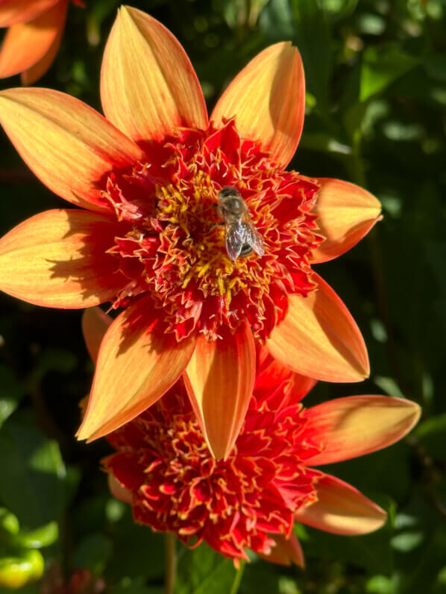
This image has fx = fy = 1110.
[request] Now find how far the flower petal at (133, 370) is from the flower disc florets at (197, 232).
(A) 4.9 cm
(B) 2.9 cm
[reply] B
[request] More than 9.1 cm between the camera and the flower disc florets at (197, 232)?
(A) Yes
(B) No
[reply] A
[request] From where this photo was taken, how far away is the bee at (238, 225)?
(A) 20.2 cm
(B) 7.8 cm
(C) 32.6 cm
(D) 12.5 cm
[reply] A
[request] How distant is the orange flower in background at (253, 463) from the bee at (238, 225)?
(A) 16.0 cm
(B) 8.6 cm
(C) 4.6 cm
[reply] C
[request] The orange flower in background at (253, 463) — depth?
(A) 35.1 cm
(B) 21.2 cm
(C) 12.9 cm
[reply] B
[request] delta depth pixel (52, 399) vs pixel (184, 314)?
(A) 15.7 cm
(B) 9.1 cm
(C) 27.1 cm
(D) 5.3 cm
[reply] B
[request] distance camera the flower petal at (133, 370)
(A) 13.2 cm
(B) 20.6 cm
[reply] B
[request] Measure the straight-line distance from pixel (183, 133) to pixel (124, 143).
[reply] 1.1 cm
